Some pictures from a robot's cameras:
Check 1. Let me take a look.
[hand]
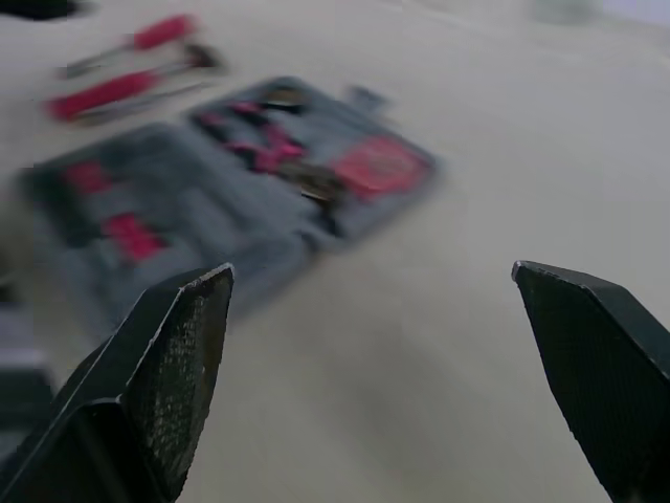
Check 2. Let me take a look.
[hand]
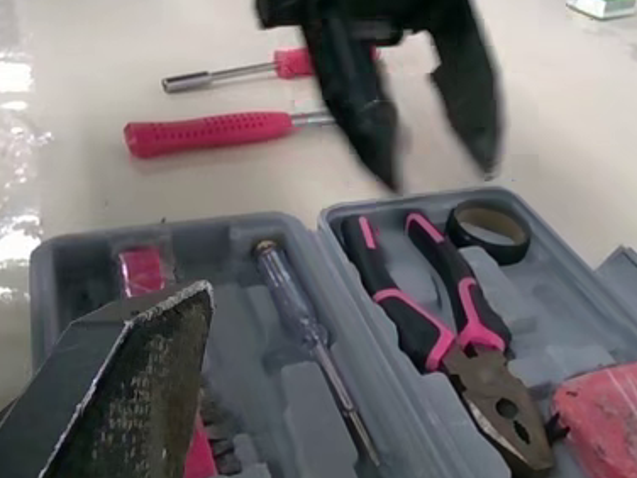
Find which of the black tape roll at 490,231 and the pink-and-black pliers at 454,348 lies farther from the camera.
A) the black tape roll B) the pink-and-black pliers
A
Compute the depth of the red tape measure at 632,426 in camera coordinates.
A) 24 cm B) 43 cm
A
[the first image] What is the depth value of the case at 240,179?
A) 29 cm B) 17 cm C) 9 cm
A
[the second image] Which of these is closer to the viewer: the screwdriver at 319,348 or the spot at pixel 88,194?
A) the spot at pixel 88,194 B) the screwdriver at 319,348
B
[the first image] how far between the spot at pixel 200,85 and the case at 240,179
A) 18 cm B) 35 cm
A
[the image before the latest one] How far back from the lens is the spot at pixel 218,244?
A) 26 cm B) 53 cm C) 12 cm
A
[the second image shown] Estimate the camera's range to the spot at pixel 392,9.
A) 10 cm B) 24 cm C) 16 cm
B
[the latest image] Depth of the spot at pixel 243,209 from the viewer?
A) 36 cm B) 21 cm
A
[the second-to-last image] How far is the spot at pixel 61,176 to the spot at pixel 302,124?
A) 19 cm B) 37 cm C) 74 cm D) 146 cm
A
